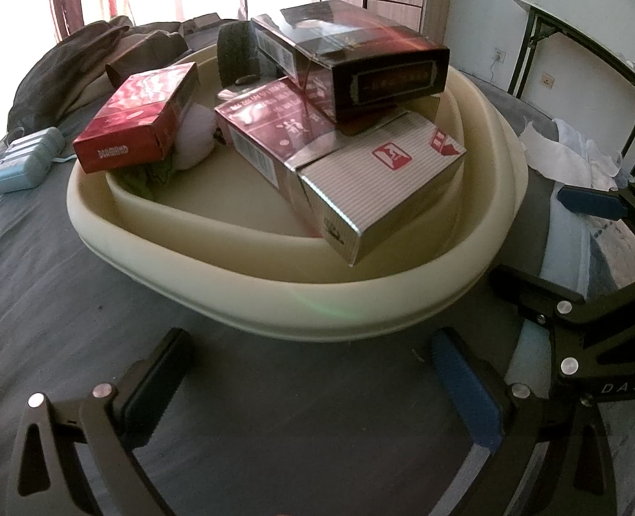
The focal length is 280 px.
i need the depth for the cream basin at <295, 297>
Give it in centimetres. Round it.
7 centimetres
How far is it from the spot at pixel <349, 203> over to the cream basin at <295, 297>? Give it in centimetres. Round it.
3 centimetres
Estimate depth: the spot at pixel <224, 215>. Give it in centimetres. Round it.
14 centimetres
